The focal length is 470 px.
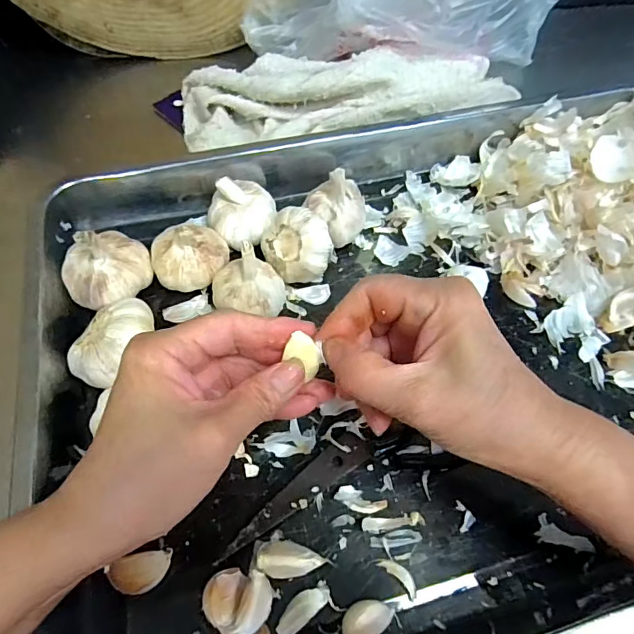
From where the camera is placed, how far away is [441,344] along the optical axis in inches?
8.18

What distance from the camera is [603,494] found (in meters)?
0.20

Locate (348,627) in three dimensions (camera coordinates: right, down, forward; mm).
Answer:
(17, 168, 258)

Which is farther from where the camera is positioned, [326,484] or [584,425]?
[326,484]

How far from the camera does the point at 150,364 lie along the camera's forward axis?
7.94 inches

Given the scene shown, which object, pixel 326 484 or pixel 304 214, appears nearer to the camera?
pixel 326 484

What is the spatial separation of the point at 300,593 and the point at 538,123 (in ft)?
1.40

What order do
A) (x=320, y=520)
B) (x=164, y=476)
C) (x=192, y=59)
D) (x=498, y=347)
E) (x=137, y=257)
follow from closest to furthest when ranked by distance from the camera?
(x=164, y=476)
(x=498, y=347)
(x=320, y=520)
(x=137, y=257)
(x=192, y=59)

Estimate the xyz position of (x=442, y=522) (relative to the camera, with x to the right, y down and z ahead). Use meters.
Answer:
(0.078, 0.127, 0.295)

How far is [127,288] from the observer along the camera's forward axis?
0.34 meters

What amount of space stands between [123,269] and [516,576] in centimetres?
32.3

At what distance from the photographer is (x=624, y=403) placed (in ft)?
1.10

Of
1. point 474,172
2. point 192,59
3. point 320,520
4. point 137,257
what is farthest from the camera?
point 192,59

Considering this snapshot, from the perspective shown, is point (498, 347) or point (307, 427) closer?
point (498, 347)

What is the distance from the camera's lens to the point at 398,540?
0.938 feet

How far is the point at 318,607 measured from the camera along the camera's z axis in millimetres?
263

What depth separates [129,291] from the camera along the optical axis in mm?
340

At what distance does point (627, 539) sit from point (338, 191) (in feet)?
0.90

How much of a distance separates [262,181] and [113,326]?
0.20 m

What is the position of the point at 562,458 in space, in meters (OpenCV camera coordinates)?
(0.104, 0.060, 0.202)

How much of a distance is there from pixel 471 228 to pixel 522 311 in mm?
83

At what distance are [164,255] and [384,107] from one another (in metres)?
0.25

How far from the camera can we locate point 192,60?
1.773 ft
